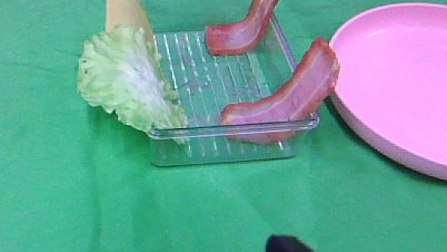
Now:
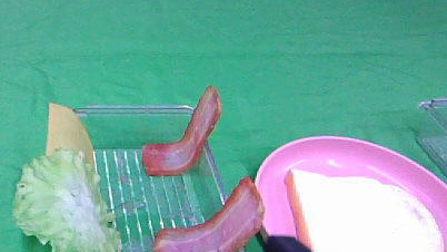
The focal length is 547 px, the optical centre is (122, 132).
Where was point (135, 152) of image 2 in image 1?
[196, 34]
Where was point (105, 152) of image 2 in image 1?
[165, 35]
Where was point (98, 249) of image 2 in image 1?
[164, 119]
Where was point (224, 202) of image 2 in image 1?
[293, 69]
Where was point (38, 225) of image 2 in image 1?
[103, 97]
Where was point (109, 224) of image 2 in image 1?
[173, 101]
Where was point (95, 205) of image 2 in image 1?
[158, 80]
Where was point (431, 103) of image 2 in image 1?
out of view
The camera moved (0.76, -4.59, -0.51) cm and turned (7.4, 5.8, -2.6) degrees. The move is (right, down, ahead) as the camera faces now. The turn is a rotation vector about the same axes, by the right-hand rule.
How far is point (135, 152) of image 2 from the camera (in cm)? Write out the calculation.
Match in image 1: (196, 34)
Lens distortion: small
Corrected for the turn = (196, 34) rotated by (-7.4, -5.8, 2.6) degrees = (142, 108)
Shift in y = 108 − 152 = -44 px
Pixels from centre = 108 − 132 = -24 px
Depth = (focal length × move down − pixels from centre × move ahead) ÷ shift = (547 × (-4.59) − (-24) × (-0.51)) ÷ (-44) = (-2510.73 − 12.24) ÷ (-44) = -2522.97 ÷ (-44) = 57.3 cm
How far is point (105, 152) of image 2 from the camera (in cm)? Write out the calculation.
Match in image 1: (165, 35)
Lens distortion: small
Corrected for the turn = (165, 35) rotated by (-7.4, -5.8, 2.6) degrees = (112, 108)
Shift in y = 108 − 152 = -44 px
Pixels from centre = 108 − 132 = -24 px
Depth = (focal length × move down − pixels from centre × move ahead) ÷ shift = (547 × (-4.59) − (-24) × (-0.51)) ÷ (-44) = (-2510.73 − 12.24) ÷ (-44) = -2522.97 ÷ (-44) = 57.3 cm
